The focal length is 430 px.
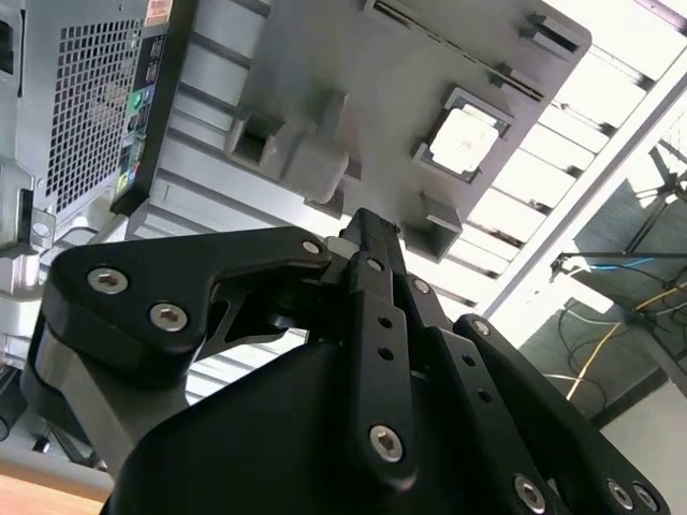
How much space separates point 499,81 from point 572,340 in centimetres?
149.4

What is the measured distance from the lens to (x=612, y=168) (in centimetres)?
35.6

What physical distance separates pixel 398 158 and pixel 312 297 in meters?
0.265

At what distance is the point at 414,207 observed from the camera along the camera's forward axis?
0.376 meters

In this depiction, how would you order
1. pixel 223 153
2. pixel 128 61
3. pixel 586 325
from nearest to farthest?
pixel 128 61 < pixel 223 153 < pixel 586 325

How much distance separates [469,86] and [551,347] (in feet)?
4.873

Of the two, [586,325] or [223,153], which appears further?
[586,325]

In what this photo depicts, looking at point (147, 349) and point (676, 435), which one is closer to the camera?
point (147, 349)

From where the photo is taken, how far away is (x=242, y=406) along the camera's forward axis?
0.216 feet

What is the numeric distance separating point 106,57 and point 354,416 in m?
0.256

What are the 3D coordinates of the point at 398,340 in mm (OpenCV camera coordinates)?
(12, 18, 89)

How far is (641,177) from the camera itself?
1201 millimetres

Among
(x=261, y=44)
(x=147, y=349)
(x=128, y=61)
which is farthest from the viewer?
(x=261, y=44)

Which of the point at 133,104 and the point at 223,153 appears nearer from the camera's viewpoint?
the point at 133,104

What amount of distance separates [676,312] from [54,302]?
1.819 meters

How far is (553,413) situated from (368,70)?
0.286m

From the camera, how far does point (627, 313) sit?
138.8 cm

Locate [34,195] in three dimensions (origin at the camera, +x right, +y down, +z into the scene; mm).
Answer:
(-162, -31, 221)

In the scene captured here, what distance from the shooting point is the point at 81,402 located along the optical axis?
70mm

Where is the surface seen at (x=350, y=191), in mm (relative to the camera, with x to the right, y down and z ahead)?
(7, -56, 370)

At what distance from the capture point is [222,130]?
13.94 inches

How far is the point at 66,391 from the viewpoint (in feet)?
0.242

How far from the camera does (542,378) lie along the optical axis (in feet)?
0.347
